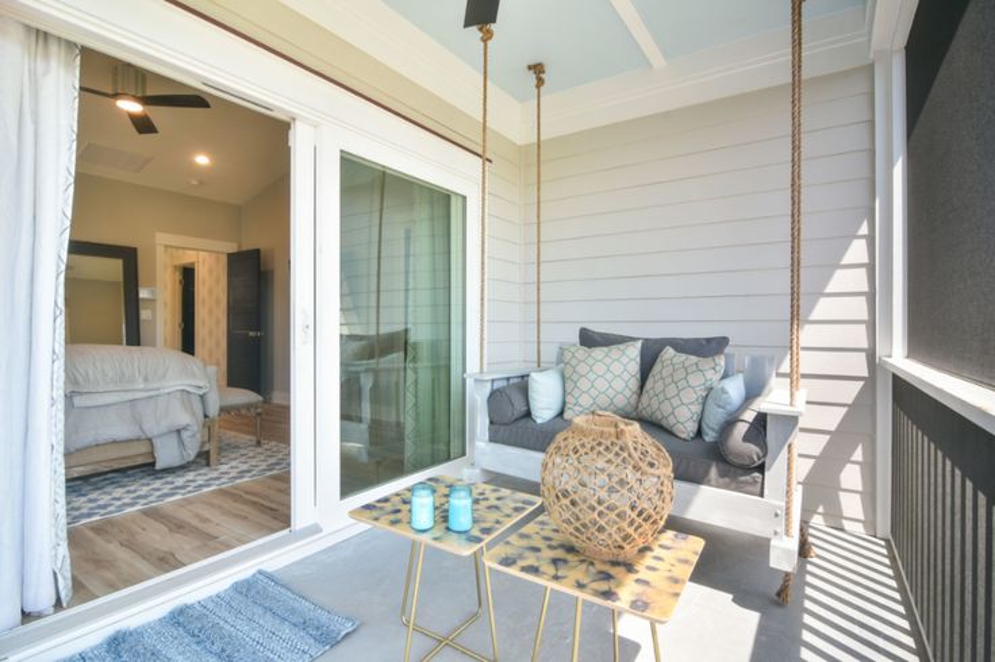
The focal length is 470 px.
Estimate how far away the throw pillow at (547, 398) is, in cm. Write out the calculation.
Endpoints: (545, 369), (545, 422)
Real span ≈ 29.5 cm
Span in the image = 422 - 369 = 53 px
Distance from the camera = focal length * real span / span in the image = 470 * 29.5 / 53 = 261.6 cm
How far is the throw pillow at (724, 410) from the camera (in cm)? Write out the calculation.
Endpoints: (743, 374), (700, 434)
Real span ≈ 32.6 cm
Span in the image = sqrt((743 - 700)^2 + (434 - 374)^2) = 74 px
Distance from the camera = focal length * real span / span in the image = 470 * 32.6 / 74 = 207.1 cm
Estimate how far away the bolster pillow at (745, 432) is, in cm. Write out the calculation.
Endpoints: (756, 396), (756, 467)
Real span ≈ 28.7 cm
Span in the image = 467 - 396 = 71 px
Distance from the camera = focal length * real span / span in the image = 470 * 28.7 / 71 = 190.0 cm
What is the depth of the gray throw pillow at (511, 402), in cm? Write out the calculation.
Endpoints: (508, 383), (508, 424)
Real span ≈ 23.0 cm
Span in the image = 424 - 383 = 41 px
Distance from the camera = focal length * real span / span in the image = 470 * 23.0 / 41 = 263.7 cm
